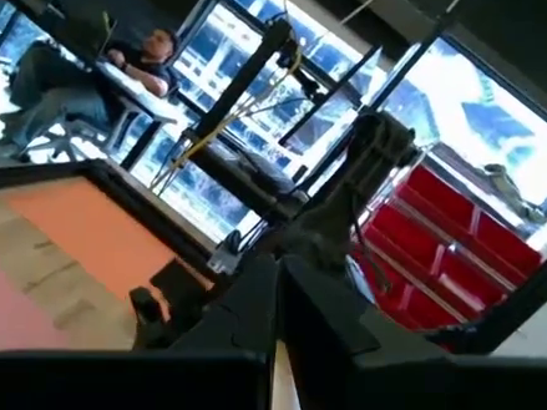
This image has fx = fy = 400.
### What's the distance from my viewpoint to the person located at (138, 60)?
about 238 centimetres

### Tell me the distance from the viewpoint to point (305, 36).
about 312 centimetres

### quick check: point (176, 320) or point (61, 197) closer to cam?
point (176, 320)

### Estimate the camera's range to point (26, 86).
about 244 centimetres

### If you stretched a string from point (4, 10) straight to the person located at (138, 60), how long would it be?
about 160 centimetres

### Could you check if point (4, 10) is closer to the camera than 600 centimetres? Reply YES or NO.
YES

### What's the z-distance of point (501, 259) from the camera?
about 281 centimetres

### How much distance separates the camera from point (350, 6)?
about 301 centimetres

